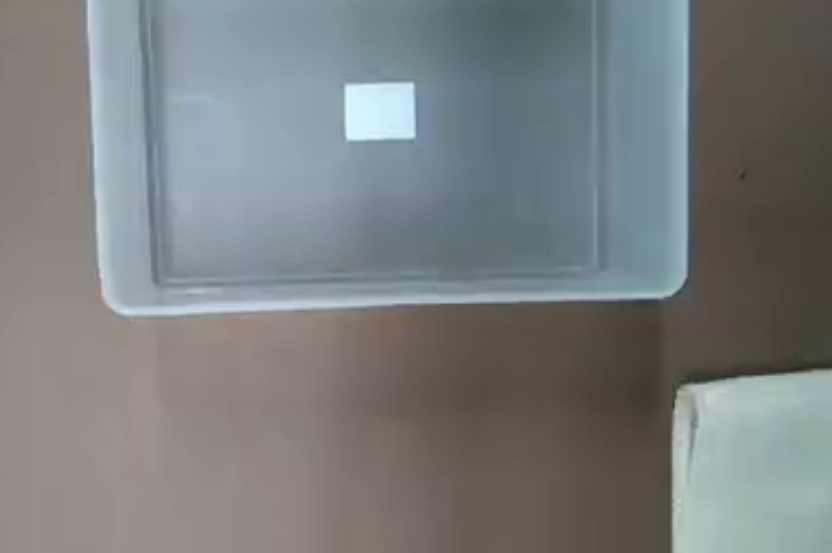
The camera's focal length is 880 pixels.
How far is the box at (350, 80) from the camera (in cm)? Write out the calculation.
Actual size ≈ 32.6 cm
Endpoints: (89, 89), (690, 70)
Apparent size = √((690 − 89)² + (89 − 70)²) = 601 px
Distance = focal length × actual size / apparent size = 880 × 32.6 / 601 = 47.7 cm
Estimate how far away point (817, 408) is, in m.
0.567
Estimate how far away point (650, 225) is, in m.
0.510
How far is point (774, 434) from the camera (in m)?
0.568
